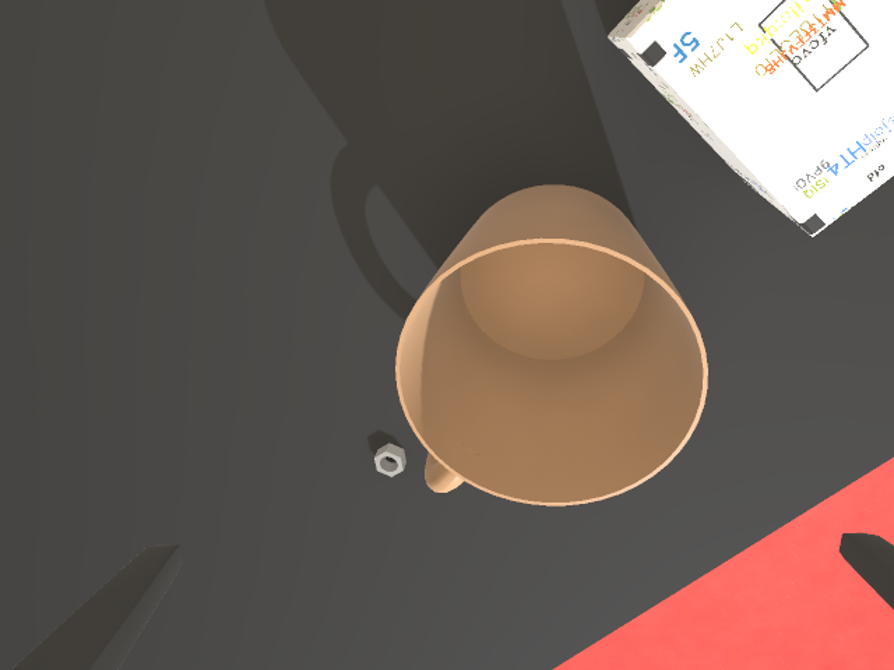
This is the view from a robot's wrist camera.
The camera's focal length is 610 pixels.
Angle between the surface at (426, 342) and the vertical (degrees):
4
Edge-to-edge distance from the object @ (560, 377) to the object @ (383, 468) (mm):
48
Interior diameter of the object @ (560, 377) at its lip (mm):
80
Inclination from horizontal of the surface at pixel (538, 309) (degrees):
0
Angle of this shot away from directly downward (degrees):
28
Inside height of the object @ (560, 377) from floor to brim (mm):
80
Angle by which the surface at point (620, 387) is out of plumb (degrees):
4
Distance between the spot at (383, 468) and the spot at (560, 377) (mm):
100
